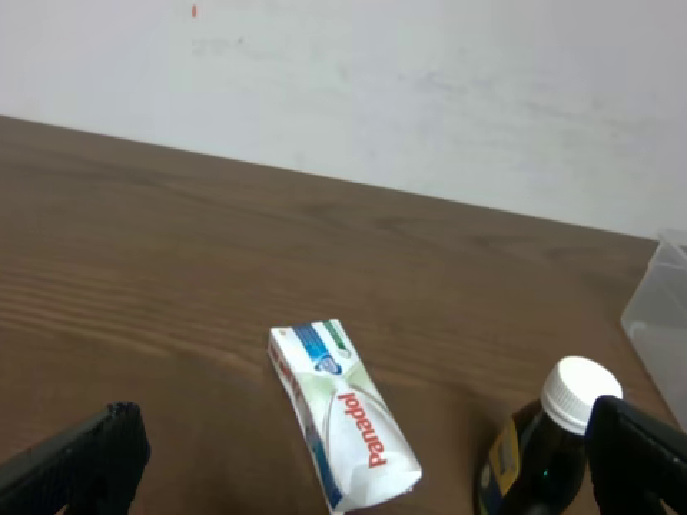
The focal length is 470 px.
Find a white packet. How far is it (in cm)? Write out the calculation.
Position in the image: (341, 417)
Endpoints: (299, 426), (379, 395)
Size in pixels = √((379 - 299)² + (426 - 395)²) = 86 px
True size ≈ 5.1 cm
Distance from the camera = focal length · true size / size in pixels = 470 · 5.1 / 86 = 27.9 cm
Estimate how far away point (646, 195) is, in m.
0.611
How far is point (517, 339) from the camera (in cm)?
40.8
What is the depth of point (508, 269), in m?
0.508
